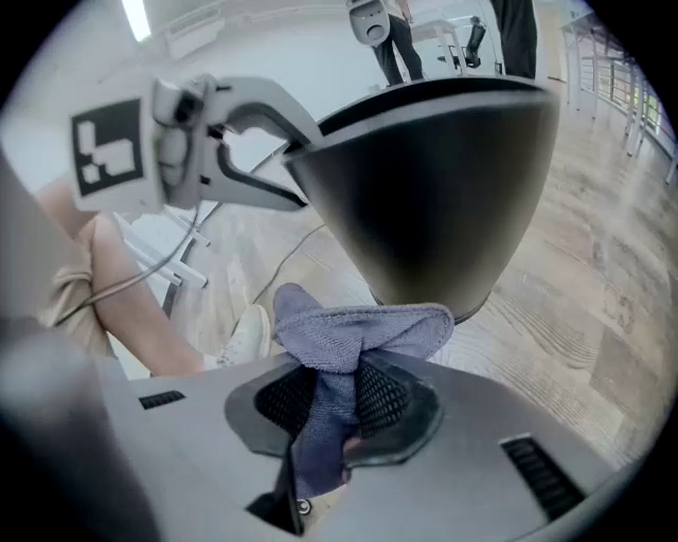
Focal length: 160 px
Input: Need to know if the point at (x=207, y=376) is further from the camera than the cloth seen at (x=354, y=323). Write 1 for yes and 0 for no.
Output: 0
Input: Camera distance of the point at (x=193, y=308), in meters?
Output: 0.701 meters
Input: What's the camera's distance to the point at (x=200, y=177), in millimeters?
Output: 93 millimeters
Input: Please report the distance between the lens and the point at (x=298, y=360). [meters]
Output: 0.079 meters
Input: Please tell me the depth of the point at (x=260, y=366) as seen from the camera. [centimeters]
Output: 6.8 centimeters
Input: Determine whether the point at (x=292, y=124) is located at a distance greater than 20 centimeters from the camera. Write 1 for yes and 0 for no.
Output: 0
